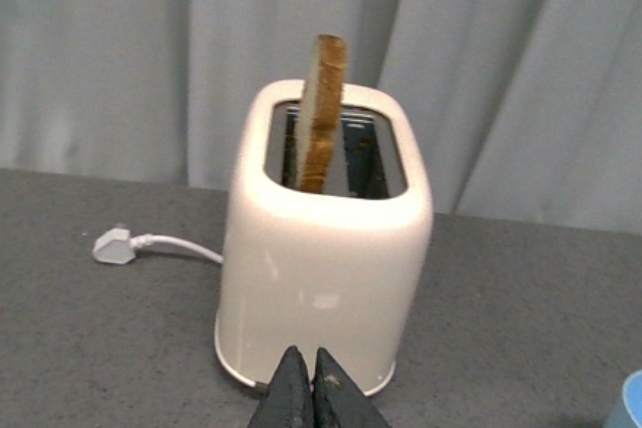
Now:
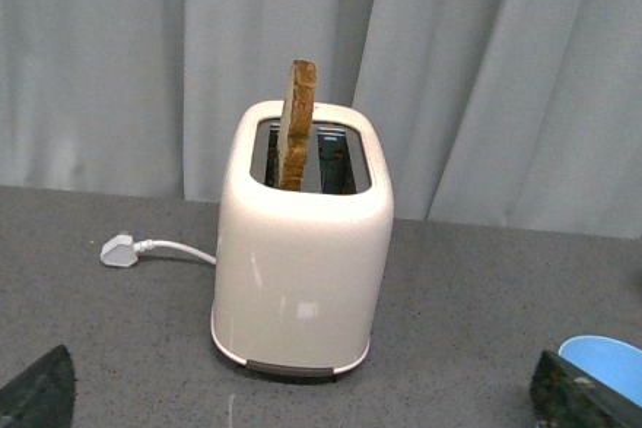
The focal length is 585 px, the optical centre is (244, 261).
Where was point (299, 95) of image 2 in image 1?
[326, 78]
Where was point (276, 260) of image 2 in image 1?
[293, 274]
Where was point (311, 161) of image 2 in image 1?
[336, 156]
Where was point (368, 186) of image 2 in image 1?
[403, 188]
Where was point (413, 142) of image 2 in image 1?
[444, 128]
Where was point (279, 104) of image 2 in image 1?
[299, 84]
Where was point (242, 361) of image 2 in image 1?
[251, 383]
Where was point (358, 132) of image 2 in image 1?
[388, 119]
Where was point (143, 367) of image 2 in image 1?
[137, 385]
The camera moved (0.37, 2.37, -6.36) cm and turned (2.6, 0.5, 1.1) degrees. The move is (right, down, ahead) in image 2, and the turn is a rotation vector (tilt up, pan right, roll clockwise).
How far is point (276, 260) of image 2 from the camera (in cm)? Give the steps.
Match in image 1: (293, 274)
Lens distortion: small
With the camera's turn undone = (293, 274) rotated by (-2.6, -0.5, -1.1) degrees = (288, 300)
Disparity in y = 300 - 260 = 40 px
Pixels from centre = 300 - 261 = 39 px
Depth = (focal length * move down - pixels from centre * move ahead) / disparity = (585 * 2.37 - 39 * (-6.36)) / 40 = (1386.45 - (-248.04)) / 40 = 1634.49 / 40 = 40.9 cm
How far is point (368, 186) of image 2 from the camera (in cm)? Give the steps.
Match in image 1: (403, 188)
Lens distortion: small
With the camera's turn undone = (403, 188) rotated by (-2.6, -0.5, -1.1) degrees = (396, 212)
Disparity in x = 396 - 368 = 28 px
Pixels from centre = 396 - 244 = 152 px
Depth = (focal length * move right - pixels from centre * move ahead) / disparity = (585 * 0.37 - 152 * (-6.36)) / 28 = (216.45 - (-966.72)) / 28 = 1183.17 / 28 = 42.3 cm
